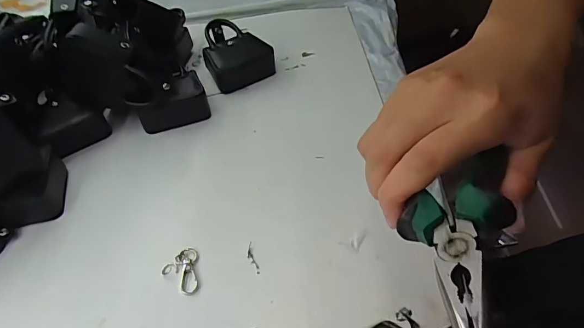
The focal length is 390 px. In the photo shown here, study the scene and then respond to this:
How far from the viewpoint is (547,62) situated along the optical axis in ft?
0.750

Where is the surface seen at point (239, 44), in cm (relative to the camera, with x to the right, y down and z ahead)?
(-6.5, -14.5, 47.8)

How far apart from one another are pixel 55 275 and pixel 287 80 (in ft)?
1.095

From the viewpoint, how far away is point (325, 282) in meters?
0.288

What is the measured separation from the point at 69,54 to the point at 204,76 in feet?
0.564

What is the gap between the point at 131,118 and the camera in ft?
1.431

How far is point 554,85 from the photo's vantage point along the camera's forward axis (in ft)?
0.718

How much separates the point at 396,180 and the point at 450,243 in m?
0.040

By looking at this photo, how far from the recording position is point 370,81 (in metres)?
0.496

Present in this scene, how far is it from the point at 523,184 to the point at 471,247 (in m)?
0.047

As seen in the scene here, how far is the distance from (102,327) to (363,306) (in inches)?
7.41

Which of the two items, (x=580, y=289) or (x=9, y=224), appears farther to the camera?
(x=580, y=289)

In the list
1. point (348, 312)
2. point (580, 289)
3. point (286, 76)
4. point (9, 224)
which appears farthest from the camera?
point (286, 76)

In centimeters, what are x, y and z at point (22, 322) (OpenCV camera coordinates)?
(-20.4, 12.0, 27.9)

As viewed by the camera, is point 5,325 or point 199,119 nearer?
point 5,325

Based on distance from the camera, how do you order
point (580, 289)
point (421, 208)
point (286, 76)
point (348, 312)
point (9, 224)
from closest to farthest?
point (421, 208)
point (348, 312)
point (9, 224)
point (580, 289)
point (286, 76)

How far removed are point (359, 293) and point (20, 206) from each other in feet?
0.978

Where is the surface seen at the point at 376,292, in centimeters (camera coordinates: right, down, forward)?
(6.0, 9.2, 27.8)

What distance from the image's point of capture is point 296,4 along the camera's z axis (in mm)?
625

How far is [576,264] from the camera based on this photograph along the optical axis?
0.382m

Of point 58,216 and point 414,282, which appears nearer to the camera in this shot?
point 414,282

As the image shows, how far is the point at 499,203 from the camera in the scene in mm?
176

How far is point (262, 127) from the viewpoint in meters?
0.476
